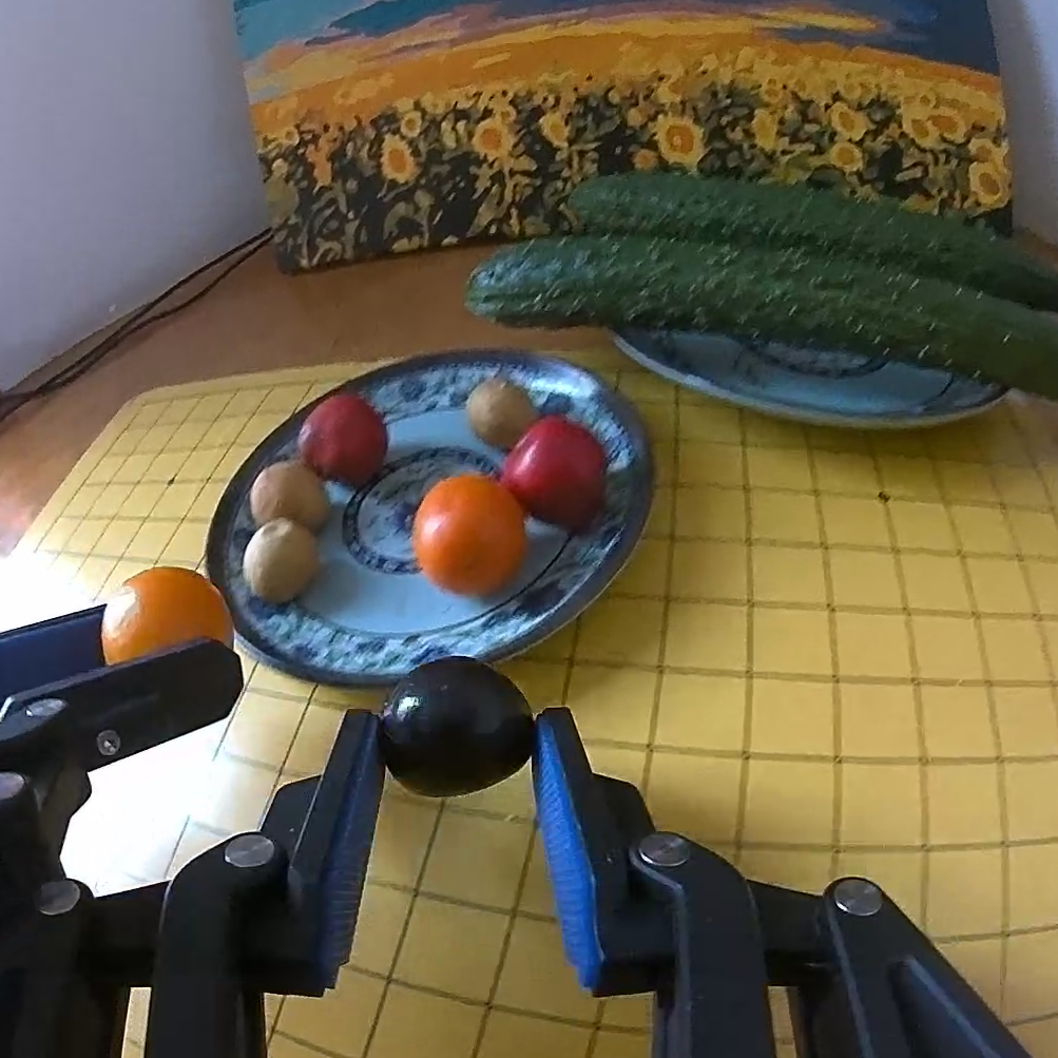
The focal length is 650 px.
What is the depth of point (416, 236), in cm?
37.7
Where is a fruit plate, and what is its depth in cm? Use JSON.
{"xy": [368, 616], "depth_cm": 18.8}
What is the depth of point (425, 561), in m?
0.173
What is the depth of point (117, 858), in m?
0.156
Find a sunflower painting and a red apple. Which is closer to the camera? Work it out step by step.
Sunflower painting: at (468, 35), depth ~ 29.4 cm
Red apple: at (556, 468), depth ~ 17.3 cm
Comparison: 17.3 < 29.4
Closer to the camera: red apple
